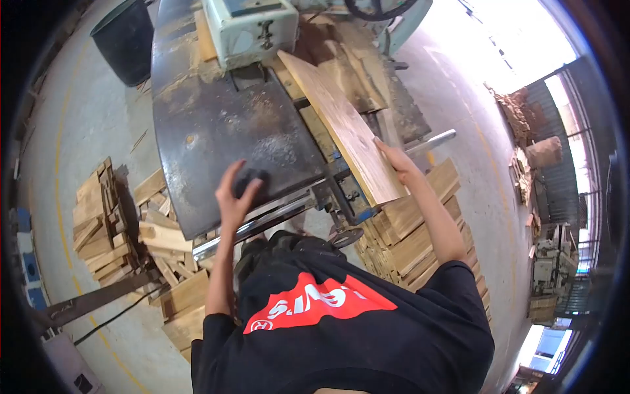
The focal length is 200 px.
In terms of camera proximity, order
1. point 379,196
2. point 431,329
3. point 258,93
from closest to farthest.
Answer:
point 431,329
point 379,196
point 258,93

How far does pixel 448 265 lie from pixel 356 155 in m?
0.286

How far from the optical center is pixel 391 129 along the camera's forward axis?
25.86 inches

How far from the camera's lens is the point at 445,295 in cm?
24.1

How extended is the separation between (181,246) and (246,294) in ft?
3.375

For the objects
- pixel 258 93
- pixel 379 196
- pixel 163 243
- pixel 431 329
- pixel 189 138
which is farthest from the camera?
pixel 163 243

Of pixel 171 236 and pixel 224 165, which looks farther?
pixel 171 236

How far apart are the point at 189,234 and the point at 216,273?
17.8cm

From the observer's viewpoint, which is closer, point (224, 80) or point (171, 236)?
point (224, 80)

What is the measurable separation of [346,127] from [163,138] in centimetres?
55.6

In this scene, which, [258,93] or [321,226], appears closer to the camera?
[258,93]

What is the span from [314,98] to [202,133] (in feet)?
1.181

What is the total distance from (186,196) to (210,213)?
90 millimetres

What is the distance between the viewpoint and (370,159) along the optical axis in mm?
415

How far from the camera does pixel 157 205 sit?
44.89 inches

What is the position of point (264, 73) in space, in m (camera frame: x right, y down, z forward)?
(-0.177, -0.454, 0.598)

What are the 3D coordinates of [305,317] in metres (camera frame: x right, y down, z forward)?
(-0.011, 0.155, 0.237)

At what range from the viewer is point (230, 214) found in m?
0.419

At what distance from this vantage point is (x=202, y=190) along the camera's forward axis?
0.504 metres

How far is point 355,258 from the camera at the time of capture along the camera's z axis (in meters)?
1.381

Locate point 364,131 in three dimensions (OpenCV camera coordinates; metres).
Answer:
(0.130, -0.180, 0.489)

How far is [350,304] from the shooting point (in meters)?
0.250

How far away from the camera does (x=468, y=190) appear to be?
1877 millimetres
